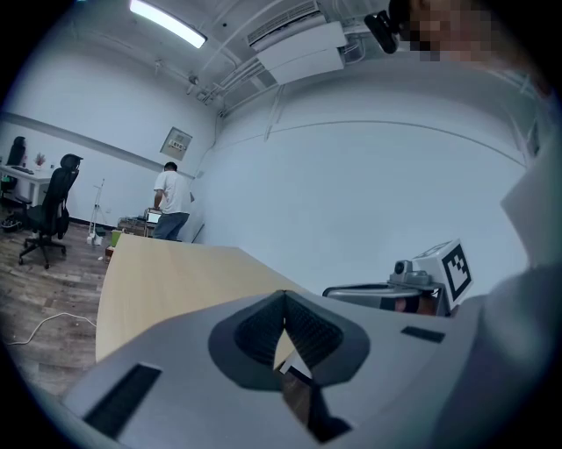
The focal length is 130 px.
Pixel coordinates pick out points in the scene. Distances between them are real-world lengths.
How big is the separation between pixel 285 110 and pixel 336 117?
827 mm

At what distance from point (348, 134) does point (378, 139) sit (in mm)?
254

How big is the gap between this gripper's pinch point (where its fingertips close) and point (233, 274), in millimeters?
734

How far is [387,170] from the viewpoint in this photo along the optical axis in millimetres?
714

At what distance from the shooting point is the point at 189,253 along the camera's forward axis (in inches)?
30.58

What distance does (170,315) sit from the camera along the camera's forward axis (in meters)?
0.29

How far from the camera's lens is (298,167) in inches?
44.06

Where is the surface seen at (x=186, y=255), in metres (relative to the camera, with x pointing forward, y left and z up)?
(0.724, 0.592, -0.187)

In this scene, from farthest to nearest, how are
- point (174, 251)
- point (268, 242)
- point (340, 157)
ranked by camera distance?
1. point (268, 242)
2. point (340, 157)
3. point (174, 251)

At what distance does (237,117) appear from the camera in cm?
209.9

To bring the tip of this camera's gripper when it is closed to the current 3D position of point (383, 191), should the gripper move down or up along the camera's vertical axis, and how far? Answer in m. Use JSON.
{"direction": "up", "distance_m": 0.278}

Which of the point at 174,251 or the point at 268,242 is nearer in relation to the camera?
the point at 174,251

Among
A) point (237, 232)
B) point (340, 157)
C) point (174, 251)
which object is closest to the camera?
point (174, 251)

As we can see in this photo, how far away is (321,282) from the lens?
84.4 centimetres

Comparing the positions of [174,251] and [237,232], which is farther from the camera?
[237,232]

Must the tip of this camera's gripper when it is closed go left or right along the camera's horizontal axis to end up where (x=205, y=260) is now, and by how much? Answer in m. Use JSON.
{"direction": "left", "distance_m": 0.487}

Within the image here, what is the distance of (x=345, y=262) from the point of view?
78.8cm

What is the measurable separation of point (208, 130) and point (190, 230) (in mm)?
2168

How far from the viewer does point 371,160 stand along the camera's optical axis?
0.78 metres

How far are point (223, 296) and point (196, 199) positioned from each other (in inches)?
94.42

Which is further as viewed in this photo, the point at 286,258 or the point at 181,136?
the point at 181,136

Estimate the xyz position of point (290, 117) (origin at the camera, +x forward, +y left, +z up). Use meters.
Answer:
(1.345, -0.116, 1.333)

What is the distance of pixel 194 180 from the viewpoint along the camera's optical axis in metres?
2.51

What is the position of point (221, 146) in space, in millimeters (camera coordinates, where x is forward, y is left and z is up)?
(2142, 1102, 1504)

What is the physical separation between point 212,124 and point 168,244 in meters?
2.91

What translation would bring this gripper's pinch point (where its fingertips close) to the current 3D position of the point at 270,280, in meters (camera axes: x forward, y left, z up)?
(0.737, 0.079, -0.309)

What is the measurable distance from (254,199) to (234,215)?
1.127 ft
